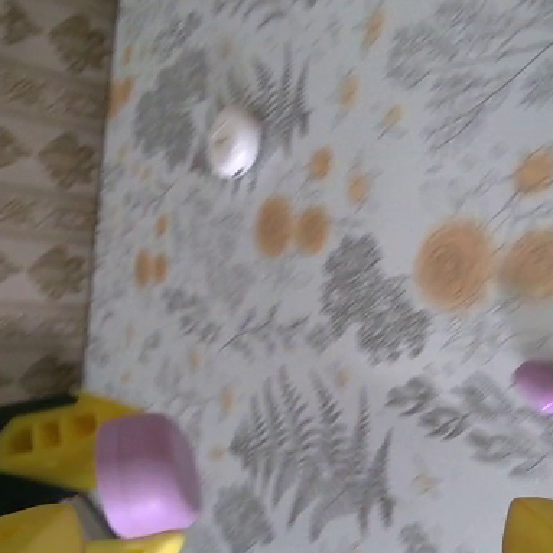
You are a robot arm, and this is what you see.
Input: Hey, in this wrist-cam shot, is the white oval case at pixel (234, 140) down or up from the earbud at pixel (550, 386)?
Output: up
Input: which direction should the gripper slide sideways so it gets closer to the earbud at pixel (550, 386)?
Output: right
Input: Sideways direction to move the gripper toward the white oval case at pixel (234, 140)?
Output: left
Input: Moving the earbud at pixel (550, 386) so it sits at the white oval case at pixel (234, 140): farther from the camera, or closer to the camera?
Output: farther
